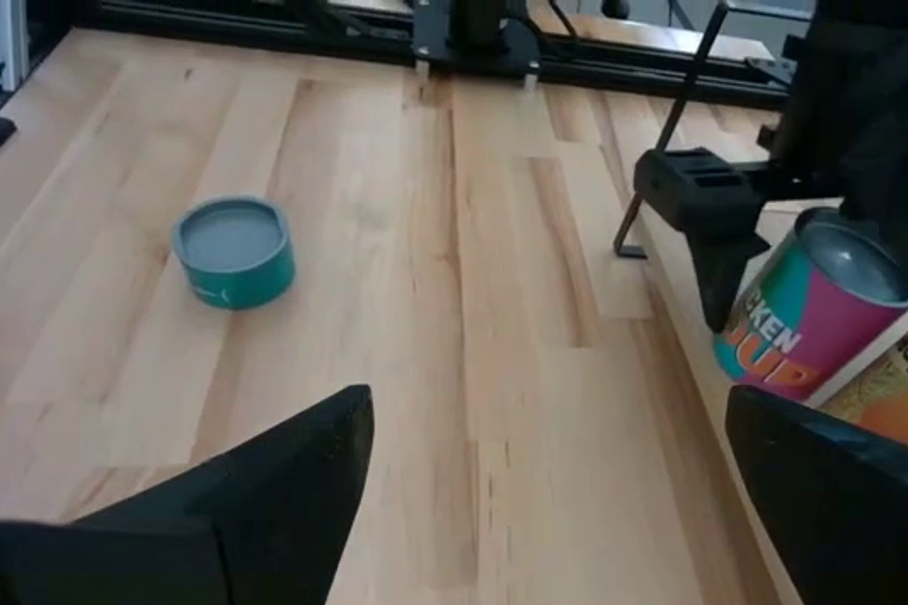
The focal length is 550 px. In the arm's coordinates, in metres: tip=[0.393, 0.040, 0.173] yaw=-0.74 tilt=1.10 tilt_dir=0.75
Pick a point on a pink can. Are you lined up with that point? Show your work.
Pink can: at (799, 328)
Going straight down, the gripper lands: below the picture
Error right in the picture: about 0.151 m
Error up in the picture: about 0.118 m
Picture right, in the arm's axes = (cos(yaw), sin(yaw)) = (cos(-0.74), sin(-0.74)) = (0.738, -0.674)
Picture up, in the arm's axes = (-sin(yaw), cos(yaw)) = (0.674, 0.738)
Move = error right * picture right + error up * picture up = 0.151 * (0.738, -0.674) + 0.118 * (0.674, 0.738) = (0.191, -0.015) m
Target = tip + move = (0.393, 0.040) + (0.191, -0.015) = (0.584, 0.025) m
Length of the move = sqrt(0.191^2 + (-0.015)^2) = 0.192 m
Lined up (within 0.02 m)? 0.192 >= 0.02, so no
